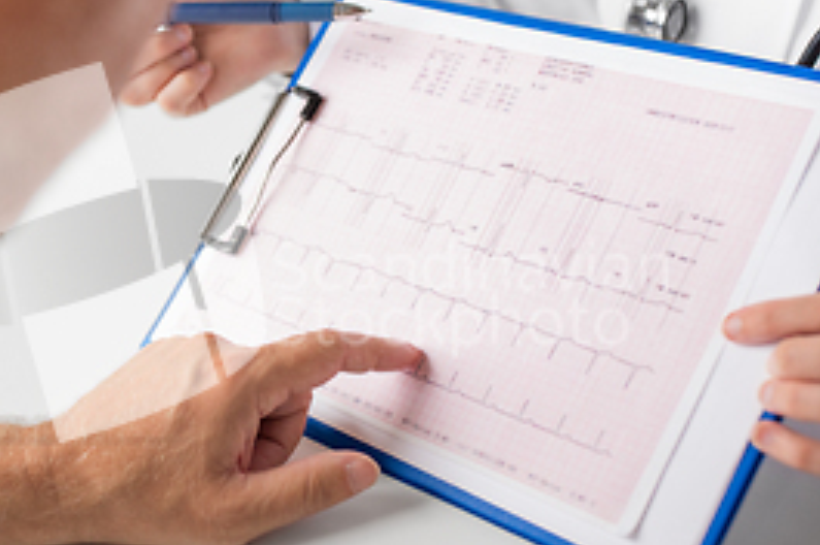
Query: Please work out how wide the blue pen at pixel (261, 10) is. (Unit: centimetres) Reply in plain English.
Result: In reality, the blue pen at pixel (261, 10) is 1.1 cm wide.
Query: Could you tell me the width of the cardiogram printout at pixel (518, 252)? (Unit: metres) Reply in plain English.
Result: In reality, the cardiogram printout at pixel (518, 252) is 0.231 m wide.
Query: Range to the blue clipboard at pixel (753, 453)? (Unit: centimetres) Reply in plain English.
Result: The estimated depth of the blue clipboard at pixel (753, 453) from the camera is 42.4 cm.
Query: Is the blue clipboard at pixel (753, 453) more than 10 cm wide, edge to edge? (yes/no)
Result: Yes.
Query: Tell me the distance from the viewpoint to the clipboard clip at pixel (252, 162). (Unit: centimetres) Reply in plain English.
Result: From where the picture was taken, the clipboard clip at pixel (252, 162) is about 58.7 cm away.
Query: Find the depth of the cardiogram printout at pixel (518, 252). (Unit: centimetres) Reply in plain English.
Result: The depth of the cardiogram printout at pixel (518, 252) is 50.3 cm.
